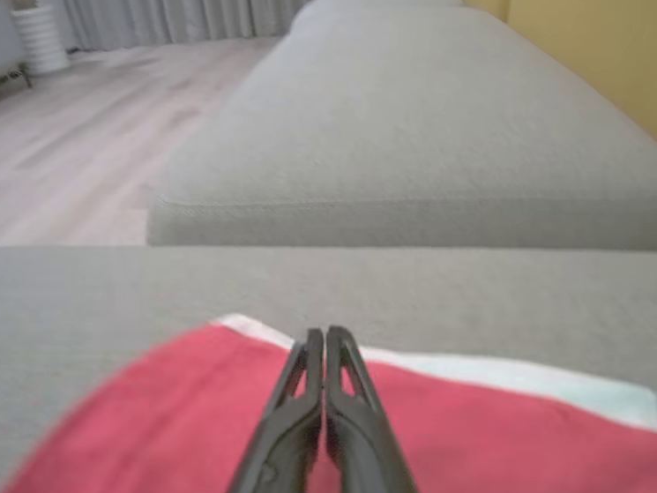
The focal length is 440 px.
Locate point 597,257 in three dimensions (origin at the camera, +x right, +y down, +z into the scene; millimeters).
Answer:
(154, 7, 252)

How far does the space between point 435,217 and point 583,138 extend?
17.5cm

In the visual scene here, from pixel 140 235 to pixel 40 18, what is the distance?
2.45 metres

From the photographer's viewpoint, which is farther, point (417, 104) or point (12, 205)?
point (12, 205)

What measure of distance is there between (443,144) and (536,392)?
0.34 meters

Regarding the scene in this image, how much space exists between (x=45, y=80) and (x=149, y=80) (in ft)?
2.62

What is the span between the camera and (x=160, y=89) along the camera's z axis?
7.373 ft

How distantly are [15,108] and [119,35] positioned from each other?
4.807ft

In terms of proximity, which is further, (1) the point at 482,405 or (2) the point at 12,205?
(2) the point at 12,205

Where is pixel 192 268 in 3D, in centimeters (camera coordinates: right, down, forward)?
(-8.1, 1.3, 26.0)

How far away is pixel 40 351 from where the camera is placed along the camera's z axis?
0.653 feet

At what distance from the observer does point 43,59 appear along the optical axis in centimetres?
276.9

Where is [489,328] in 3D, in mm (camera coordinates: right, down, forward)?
(72, 37, 194)

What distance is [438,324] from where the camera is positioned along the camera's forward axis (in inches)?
7.84

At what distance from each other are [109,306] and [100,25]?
390.4 centimetres

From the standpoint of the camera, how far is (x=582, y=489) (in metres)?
0.11

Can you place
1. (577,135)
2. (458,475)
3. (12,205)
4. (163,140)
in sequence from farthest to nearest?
(163,140)
(12,205)
(577,135)
(458,475)

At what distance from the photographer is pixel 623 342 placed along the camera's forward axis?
0.18m

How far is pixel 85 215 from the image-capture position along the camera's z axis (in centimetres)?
117.8

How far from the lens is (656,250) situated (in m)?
0.39

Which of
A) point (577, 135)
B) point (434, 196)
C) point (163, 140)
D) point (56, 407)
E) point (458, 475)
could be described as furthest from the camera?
point (163, 140)

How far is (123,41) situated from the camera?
3.44m

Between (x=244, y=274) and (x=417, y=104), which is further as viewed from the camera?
(x=417, y=104)
